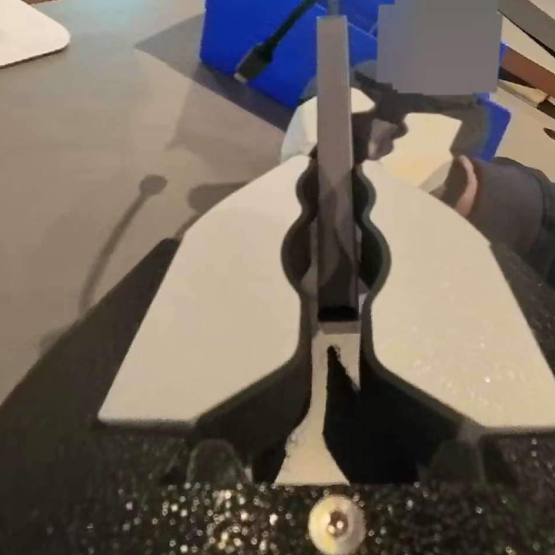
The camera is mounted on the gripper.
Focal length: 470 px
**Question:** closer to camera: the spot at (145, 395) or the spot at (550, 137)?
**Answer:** The spot at (145, 395).

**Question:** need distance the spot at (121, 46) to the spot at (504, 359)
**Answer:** 427 millimeters.

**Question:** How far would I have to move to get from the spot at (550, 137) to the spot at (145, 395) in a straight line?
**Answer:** 717 millimeters.

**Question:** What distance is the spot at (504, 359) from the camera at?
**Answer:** 72 millimeters.

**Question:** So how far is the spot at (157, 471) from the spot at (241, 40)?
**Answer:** 404 millimeters.

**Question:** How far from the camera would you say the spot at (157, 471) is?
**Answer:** 65 millimeters.

